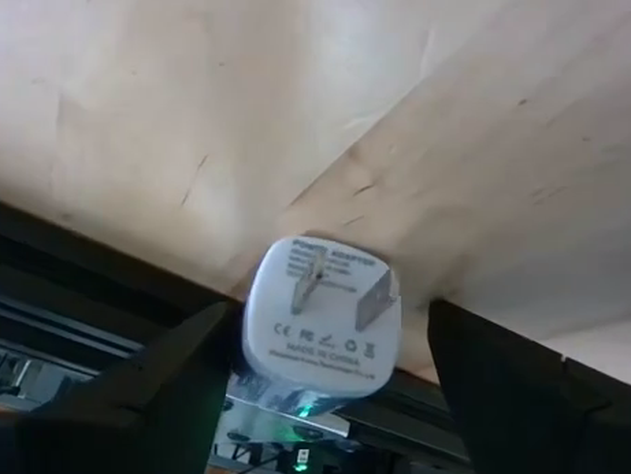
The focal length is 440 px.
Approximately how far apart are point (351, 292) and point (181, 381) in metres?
0.037

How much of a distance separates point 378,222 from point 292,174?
0.061 feet

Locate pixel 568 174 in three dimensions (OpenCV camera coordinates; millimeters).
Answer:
(35, -9, 63)

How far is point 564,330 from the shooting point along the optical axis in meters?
0.104

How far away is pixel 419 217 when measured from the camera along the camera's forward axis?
78 millimetres

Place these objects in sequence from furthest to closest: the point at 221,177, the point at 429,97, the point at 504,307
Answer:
the point at 504,307, the point at 221,177, the point at 429,97

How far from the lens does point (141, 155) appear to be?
0.080 meters

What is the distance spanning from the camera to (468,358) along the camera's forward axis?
0.290ft

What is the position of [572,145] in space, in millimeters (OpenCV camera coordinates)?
(34, -12, 59)

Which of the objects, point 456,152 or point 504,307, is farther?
point 504,307

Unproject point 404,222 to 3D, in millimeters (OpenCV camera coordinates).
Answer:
(16, -3, 81)

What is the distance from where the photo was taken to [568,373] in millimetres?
70

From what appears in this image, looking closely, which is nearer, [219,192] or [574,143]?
[574,143]

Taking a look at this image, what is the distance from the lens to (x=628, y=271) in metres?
0.080

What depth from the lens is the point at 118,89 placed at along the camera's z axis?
68mm

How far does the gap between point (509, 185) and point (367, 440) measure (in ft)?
0.333

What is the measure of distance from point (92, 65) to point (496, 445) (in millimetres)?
92

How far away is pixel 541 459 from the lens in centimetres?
6.8

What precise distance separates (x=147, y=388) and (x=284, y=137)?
0.042 metres

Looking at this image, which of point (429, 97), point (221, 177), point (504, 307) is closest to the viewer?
point (429, 97)

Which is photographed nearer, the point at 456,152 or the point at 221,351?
the point at 456,152

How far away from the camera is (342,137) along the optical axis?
0.217ft

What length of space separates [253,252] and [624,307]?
0.255 ft
